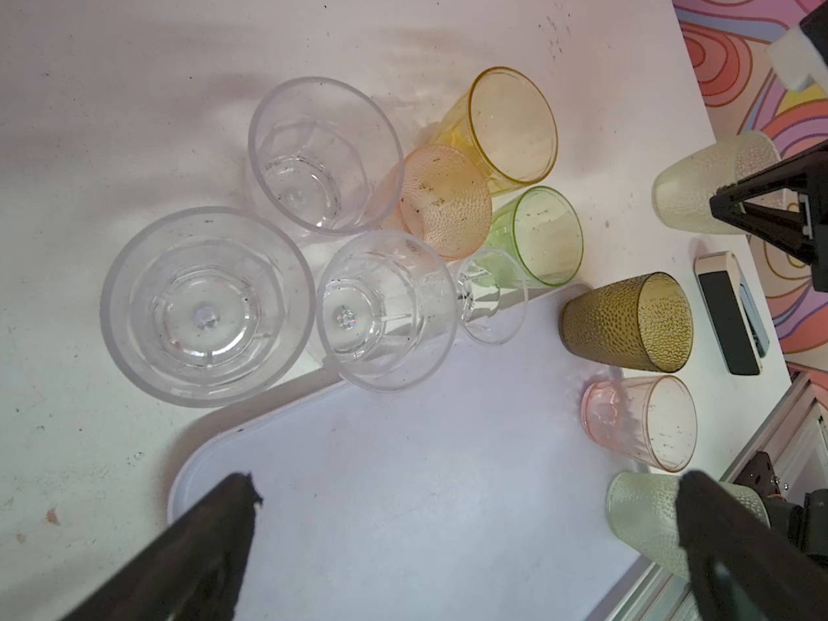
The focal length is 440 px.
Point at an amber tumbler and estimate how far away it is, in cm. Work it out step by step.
Location: (625, 325)
Endpoints: (560, 322), (691, 322)
Size in pixels = 691 - 560 = 131 px
Physical size ~ 11.1 cm
Distance from the camera = focal length * physical size / size in pixels = 440 * 11.1 / 131 = 37.3 cm
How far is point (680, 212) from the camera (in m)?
0.367
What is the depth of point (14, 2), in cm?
24.3
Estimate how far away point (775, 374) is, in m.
0.650
